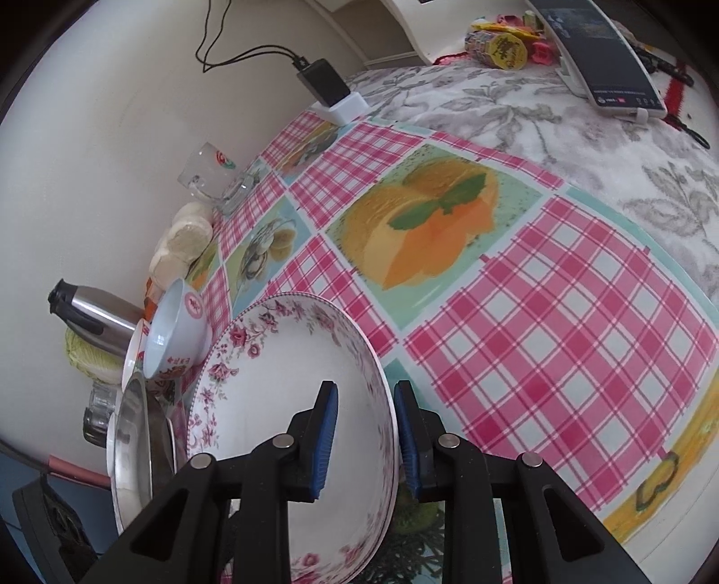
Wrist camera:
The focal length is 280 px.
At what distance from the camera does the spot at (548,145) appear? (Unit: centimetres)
Roughly 12.6 centimetres from the viewpoint.

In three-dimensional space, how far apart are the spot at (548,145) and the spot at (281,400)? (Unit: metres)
Somewhere around 0.245 metres.

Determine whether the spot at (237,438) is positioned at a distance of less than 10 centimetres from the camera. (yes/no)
No

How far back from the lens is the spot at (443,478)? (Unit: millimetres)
Roughly 64 millimetres from the viewpoint.

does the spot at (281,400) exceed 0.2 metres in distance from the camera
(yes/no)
No

